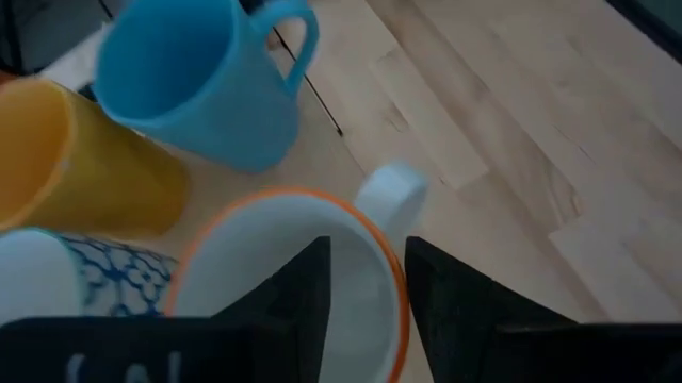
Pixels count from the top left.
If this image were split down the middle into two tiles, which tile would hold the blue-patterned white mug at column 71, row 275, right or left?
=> left
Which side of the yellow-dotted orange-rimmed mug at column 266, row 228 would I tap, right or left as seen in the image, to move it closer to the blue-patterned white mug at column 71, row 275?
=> right
